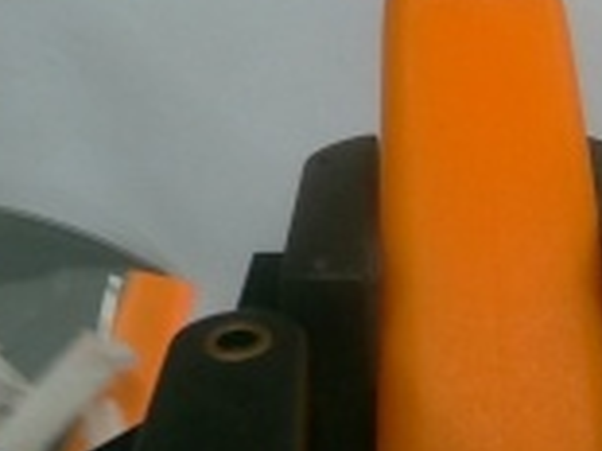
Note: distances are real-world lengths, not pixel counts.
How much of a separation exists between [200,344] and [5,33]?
10.05 inches

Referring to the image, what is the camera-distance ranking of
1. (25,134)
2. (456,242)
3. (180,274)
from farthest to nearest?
(25,134) → (180,274) → (456,242)

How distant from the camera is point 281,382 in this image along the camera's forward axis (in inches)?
2.67

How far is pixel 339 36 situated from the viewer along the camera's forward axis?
0.896ft

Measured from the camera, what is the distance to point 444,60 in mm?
96

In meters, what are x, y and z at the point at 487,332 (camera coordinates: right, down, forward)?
(0.017, 0.010, 0.078)

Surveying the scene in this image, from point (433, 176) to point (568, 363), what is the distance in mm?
24

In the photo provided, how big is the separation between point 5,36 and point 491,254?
0.256 metres

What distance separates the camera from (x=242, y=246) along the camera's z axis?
0.774ft

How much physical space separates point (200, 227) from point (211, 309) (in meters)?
0.026

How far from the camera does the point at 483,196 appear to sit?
0.085 meters

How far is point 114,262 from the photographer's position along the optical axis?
240mm

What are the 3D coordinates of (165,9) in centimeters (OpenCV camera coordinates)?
(-4.6, -7.5, 29.3)

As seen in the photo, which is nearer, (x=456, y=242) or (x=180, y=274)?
(x=456, y=242)

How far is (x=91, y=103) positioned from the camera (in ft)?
0.898

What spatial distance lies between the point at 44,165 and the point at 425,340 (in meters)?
0.206

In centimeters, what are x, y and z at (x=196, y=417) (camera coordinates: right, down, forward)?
(-0.7, 1.4, 6.4)

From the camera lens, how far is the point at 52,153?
26.5 cm

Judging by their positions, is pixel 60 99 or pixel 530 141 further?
pixel 60 99

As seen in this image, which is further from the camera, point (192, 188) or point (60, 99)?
point (60, 99)

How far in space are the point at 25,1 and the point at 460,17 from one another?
242 mm

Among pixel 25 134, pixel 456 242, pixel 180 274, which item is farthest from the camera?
pixel 25 134

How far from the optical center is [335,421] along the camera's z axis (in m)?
0.080
